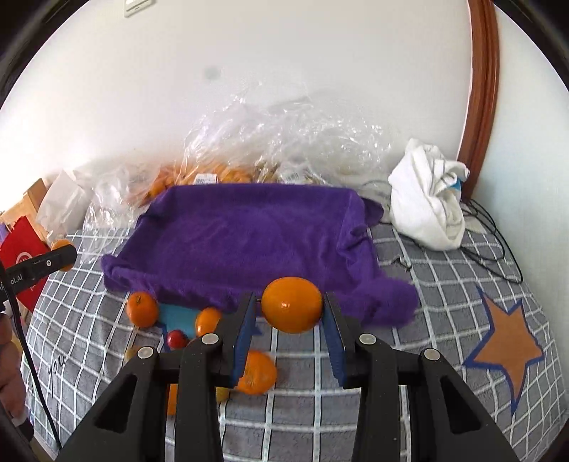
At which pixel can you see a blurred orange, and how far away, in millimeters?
(258, 373), 158 millimeters

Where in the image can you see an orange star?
(507, 350)

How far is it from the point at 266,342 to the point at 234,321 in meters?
0.136

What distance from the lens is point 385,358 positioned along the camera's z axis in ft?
0.204

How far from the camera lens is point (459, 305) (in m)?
0.208

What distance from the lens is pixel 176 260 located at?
0.279 meters

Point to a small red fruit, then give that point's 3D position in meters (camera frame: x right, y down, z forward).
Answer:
(177, 338), at (-0.113, 0.099, 0.187)

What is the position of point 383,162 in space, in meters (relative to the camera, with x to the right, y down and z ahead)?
(0.191, -0.161, 0.394)

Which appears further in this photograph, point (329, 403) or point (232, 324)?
point (329, 403)

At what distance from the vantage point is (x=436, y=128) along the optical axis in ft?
1.297

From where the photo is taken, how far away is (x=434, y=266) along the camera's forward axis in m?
0.259

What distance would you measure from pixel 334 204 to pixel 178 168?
0.342m

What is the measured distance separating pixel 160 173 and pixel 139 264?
23.8 centimetres

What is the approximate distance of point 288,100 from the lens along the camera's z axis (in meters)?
0.381

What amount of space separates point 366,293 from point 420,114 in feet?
1.492

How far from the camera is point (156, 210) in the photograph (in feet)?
1.026

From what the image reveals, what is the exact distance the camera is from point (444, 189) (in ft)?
0.951

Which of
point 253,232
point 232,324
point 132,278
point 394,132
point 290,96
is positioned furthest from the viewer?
point 394,132

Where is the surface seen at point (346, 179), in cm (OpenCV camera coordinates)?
(11.1, -12.0, 39.7)

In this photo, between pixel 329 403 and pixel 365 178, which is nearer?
pixel 329 403
